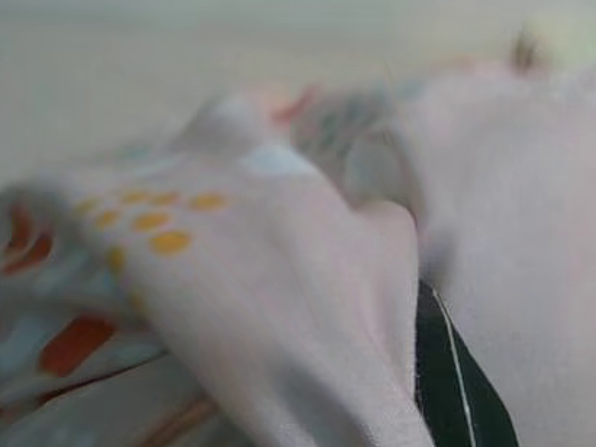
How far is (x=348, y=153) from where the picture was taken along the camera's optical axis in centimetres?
12.9

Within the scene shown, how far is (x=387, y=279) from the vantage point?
0.282 ft

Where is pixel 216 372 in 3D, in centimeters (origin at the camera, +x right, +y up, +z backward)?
(-0.9, -1.6, -6.5)

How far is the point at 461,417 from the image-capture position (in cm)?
6.9

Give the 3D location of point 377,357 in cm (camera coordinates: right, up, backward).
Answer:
(0.9, -1.5, -6.7)

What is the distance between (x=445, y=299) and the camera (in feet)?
0.315

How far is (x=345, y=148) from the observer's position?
13.1cm

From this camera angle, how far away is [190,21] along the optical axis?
0.953 metres

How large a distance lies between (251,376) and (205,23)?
97.4 cm

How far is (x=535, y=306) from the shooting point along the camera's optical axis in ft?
0.336

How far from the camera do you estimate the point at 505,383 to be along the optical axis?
0.092m

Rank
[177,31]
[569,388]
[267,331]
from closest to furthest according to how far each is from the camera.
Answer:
1. [267,331]
2. [569,388]
3. [177,31]

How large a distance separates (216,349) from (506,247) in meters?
0.063

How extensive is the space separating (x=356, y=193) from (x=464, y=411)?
52 millimetres

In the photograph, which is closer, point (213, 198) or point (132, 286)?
point (132, 286)

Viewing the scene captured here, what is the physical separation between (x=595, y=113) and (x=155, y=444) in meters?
0.120

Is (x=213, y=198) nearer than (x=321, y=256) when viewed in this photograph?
No

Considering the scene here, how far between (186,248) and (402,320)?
0.105ft

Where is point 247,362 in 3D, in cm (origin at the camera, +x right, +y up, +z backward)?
(-0.6, -1.5, -6.5)

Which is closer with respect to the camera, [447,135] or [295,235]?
[295,235]

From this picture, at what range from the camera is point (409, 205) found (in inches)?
4.08

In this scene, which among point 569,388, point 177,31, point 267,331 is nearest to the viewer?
point 267,331
